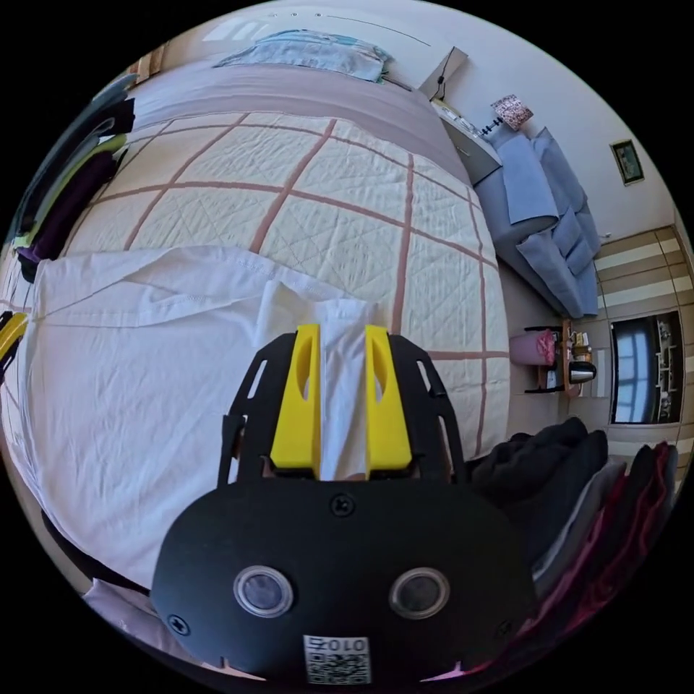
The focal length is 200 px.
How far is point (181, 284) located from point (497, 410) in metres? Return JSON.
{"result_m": 0.507}
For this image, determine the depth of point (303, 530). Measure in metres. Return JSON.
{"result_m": 0.039}
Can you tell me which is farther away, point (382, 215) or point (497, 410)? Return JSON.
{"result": "point (497, 410)"}
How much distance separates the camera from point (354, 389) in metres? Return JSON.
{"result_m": 0.217}
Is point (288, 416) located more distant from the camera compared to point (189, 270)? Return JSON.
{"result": false}
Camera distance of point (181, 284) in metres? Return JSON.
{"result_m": 0.167}
